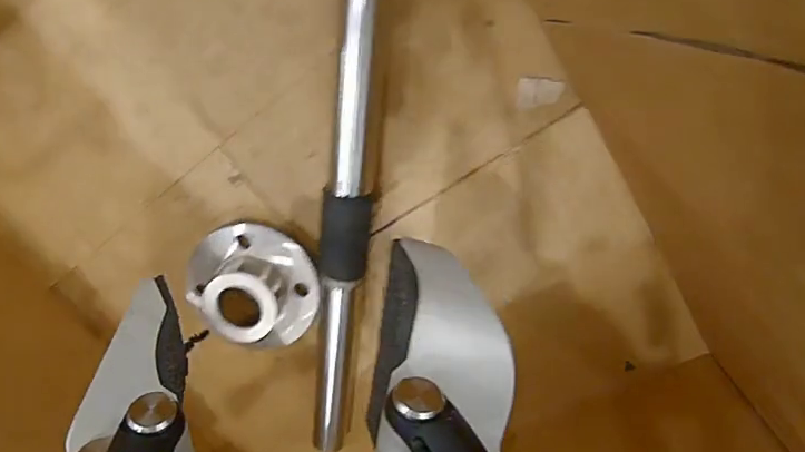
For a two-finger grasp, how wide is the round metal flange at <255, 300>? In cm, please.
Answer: roughly 5.6 cm
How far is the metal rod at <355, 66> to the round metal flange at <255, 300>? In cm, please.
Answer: Approximately 9.6 cm.
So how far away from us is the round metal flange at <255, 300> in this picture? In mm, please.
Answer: That's 212 mm.
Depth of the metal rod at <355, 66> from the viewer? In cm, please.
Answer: Depth: 16.3 cm.
